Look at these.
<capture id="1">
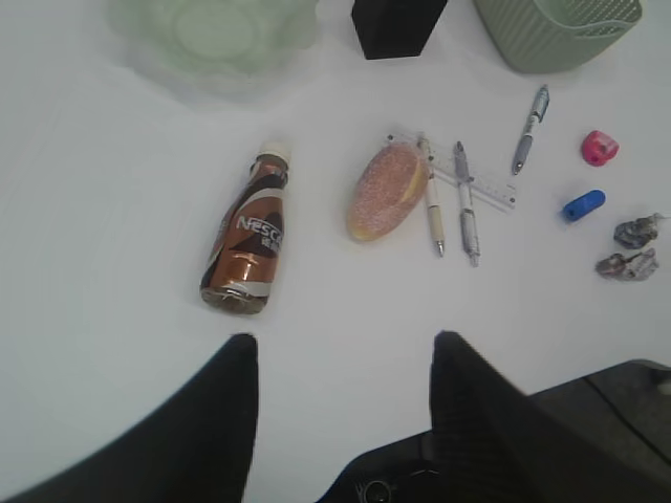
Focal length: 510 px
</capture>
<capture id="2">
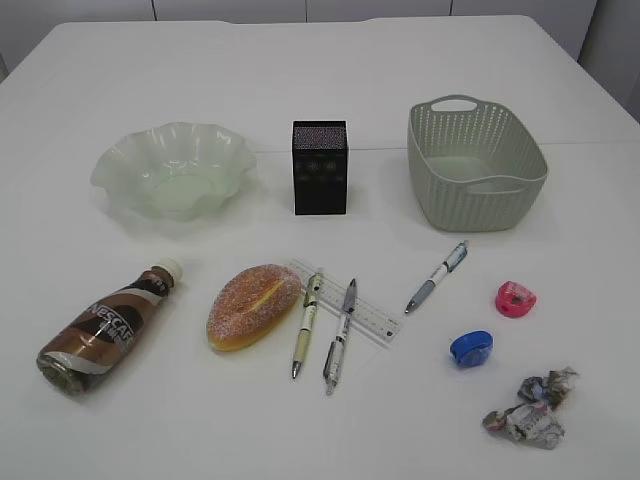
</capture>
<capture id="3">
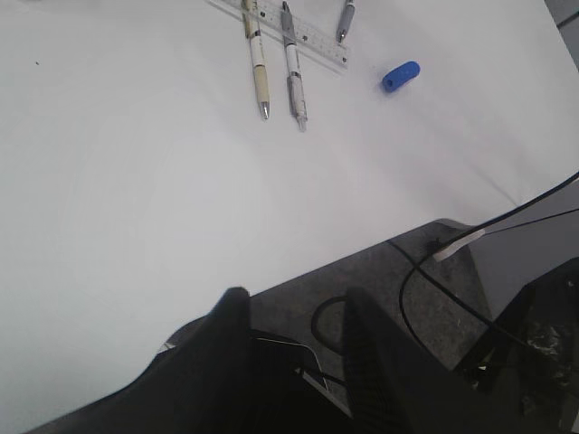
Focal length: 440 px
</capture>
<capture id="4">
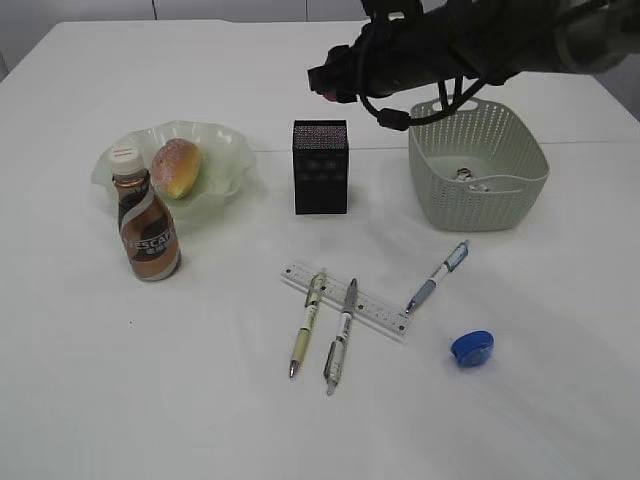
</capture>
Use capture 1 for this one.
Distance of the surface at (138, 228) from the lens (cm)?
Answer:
47.2
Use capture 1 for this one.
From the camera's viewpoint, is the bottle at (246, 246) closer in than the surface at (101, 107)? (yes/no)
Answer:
Yes
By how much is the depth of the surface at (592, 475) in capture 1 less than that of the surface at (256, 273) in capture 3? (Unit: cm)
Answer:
31.6
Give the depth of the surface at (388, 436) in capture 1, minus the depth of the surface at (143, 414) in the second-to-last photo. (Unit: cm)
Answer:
38.5
